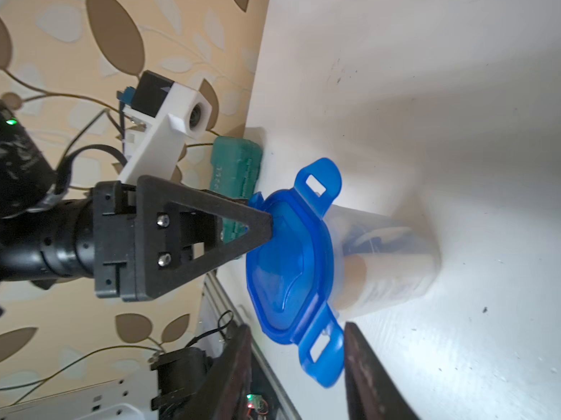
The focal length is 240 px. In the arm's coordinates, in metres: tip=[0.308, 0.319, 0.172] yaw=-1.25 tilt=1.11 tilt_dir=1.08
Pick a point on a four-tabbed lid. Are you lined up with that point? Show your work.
Four-tabbed lid: at (286, 258)
Where the gripper would land if lowered straight down: (465, 303)
Error right in the image ~ -0.046 m
Error up in the image ~ 0.031 m
Image right, in the arm's axes = (cos(yaw), sin(yaw)) = (cos(-1.25), sin(-1.25)) = (0.315, -0.949)
Image up, in the arm's axes = (-sin(yaw), cos(yaw)) = (0.949, 0.315)
Move = error right * image right + error up * image up = -0.046 * (0.315, -0.949) + 0.031 * (0.949, 0.315) = (0.015, 0.053) m
Target = tip + move = (0.308, 0.319) + (0.015, 0.053) = (0.323, 0.372) m
Distance to move = sqrt(0.015**2 + 0.053**2) = 0.055 m
Lined up (within 0.02 m)? 0.055 >= 0.02, so no
